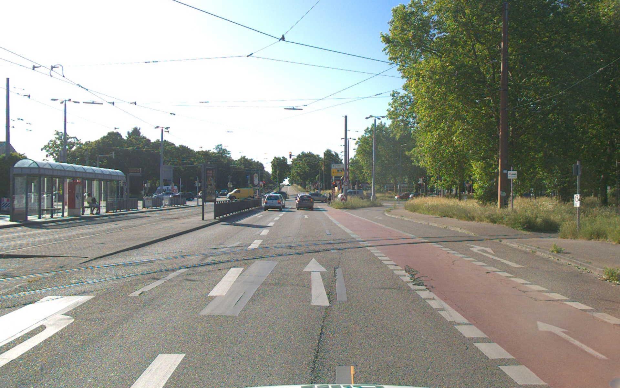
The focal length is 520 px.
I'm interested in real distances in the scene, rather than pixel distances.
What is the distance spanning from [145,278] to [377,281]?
158 inches

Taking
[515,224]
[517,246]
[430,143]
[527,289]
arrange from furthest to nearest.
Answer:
[430,143] > [515,224] > [517,246] > [527,289]

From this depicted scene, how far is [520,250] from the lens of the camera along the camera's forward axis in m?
14.3

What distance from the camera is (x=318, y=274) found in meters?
9.76

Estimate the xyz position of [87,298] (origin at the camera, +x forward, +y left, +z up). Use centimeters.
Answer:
(749, 328, -147)

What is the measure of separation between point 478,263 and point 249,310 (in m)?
6.52

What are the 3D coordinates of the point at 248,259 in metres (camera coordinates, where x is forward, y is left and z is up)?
(11.68, 1.50, -1.46)

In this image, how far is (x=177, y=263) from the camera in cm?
1098

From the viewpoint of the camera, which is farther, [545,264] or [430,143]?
[430,143]

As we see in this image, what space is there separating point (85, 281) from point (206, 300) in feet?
9.17

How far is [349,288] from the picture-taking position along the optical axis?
332 inches

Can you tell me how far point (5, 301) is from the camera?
7.13 m

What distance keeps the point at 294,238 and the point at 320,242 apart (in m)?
1.48

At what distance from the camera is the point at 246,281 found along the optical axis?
890 centimetres

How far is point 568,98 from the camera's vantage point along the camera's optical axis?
28.8 metres

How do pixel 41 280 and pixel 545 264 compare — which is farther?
pixel 545 264

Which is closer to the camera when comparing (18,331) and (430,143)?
(18,331)

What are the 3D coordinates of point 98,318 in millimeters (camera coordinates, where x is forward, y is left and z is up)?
(6304, 2616, -1469)

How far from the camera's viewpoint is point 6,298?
739 centimetres

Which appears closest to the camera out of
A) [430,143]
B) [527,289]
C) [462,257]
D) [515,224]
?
[527,289]

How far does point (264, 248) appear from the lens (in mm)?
14176

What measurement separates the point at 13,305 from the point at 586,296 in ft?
27.3

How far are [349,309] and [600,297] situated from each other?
13.2 feet
